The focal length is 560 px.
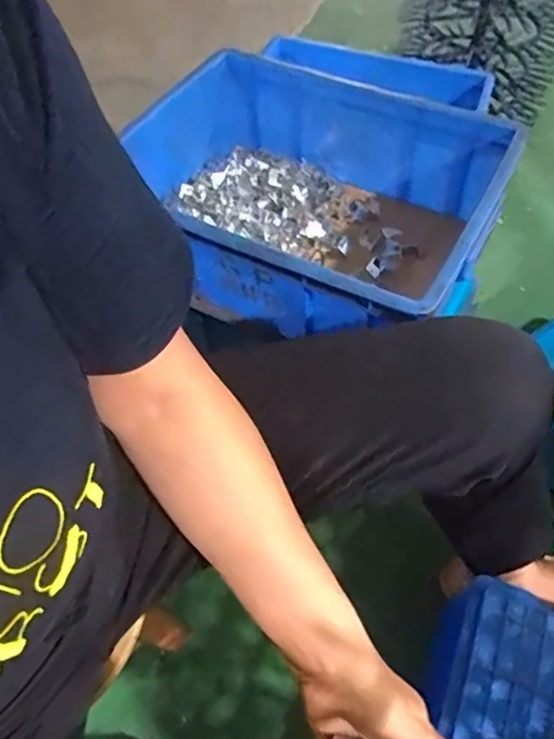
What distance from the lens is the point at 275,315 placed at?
0.614 m

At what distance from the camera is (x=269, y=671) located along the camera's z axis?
707 millimetres

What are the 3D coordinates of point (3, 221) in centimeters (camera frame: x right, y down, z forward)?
(-10.2, -5.5, 21.1)

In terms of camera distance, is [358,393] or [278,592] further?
[358,393]

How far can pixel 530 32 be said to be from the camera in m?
1.086

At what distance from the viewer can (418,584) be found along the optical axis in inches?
26.35

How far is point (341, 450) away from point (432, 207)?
17.55 inches

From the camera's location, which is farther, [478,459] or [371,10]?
[371,10]

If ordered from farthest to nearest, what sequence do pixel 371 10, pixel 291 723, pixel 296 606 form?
1. pixel 371 10
2. pixel 291 723
3. pixel 296 606

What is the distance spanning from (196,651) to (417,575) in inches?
11.84

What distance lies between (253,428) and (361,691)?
184 mm

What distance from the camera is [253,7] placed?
1915mm

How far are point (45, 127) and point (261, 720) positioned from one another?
2.309ft

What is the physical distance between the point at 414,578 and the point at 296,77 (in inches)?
25.32

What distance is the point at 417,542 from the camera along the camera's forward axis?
68.0 cm

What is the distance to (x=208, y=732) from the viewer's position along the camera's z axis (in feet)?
2.220

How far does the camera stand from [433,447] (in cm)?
41.4

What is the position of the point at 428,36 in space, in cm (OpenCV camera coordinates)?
(33.3, -73.1, 122.1)

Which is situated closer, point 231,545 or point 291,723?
point 231,545

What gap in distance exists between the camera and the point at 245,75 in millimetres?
751

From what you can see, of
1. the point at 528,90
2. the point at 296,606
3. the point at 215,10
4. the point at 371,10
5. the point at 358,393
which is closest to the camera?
the point at 296,606

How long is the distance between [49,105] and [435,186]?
23.46 inches

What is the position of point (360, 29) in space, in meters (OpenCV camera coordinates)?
(0.261, -1.062, 1.746)
